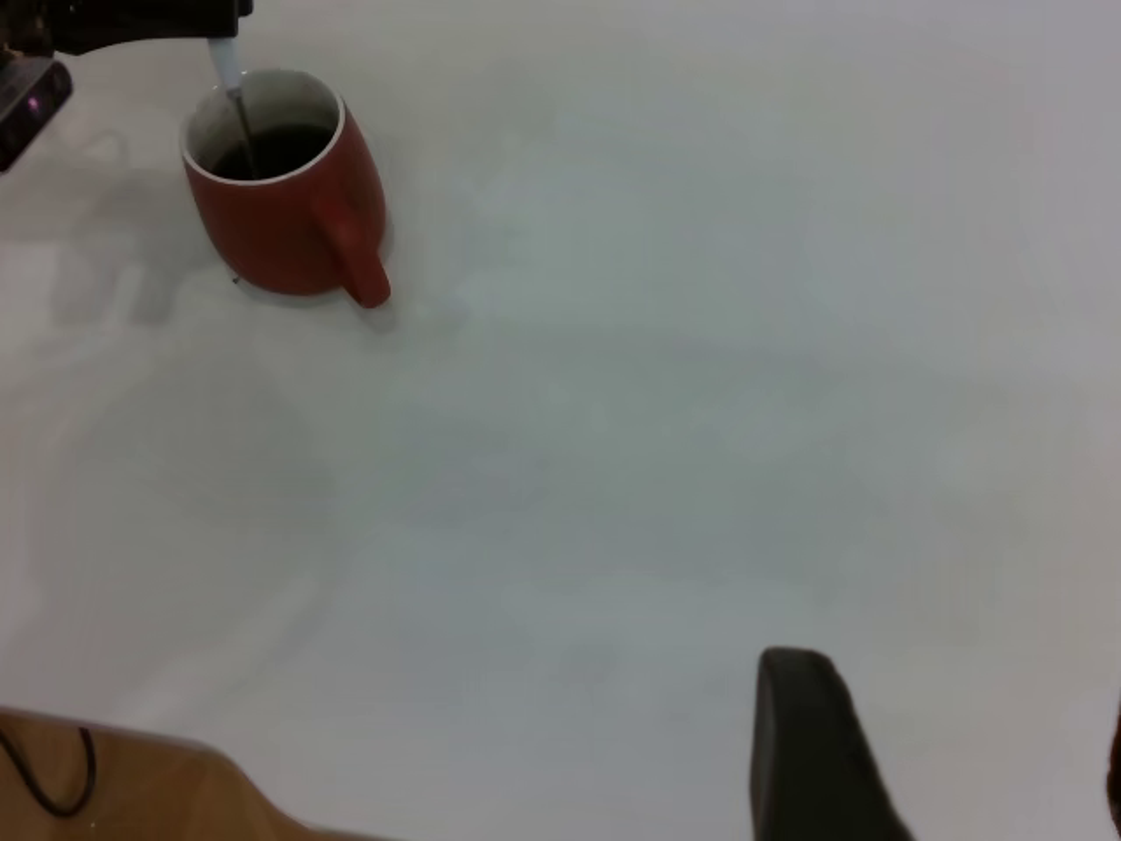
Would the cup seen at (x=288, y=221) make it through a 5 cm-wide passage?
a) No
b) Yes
a)
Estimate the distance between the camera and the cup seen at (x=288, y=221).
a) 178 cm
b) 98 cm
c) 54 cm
c)
